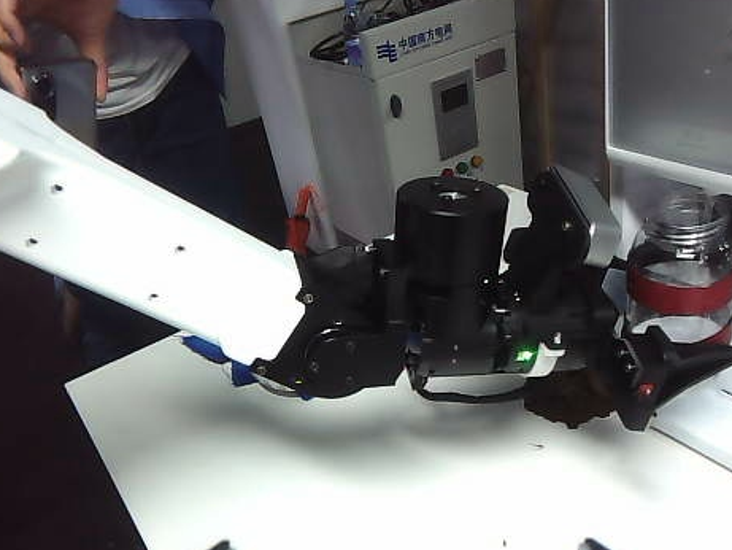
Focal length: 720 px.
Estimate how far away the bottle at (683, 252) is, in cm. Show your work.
Physical span ≈ 9.1 cm
Edges: (683, 193), (683, 342)
Apparent span = 342 - 193 = 149 px
Depth = focal length × physical span / apparent span = 720 × 9.1 / 149 = 44.0 cm
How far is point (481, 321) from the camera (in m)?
0.429
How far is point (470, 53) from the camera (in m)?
1.919
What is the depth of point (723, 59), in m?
0.358
